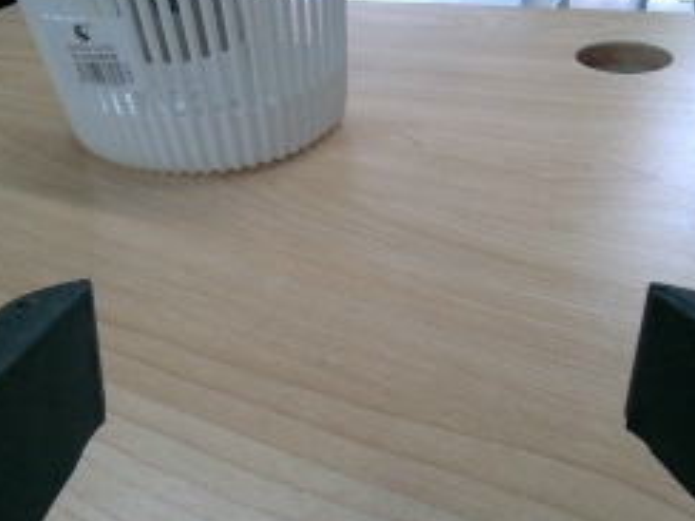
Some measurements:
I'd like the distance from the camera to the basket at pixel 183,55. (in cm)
24.5
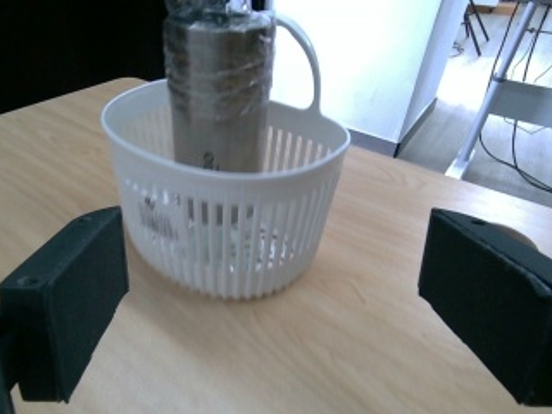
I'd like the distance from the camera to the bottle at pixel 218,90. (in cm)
18.6
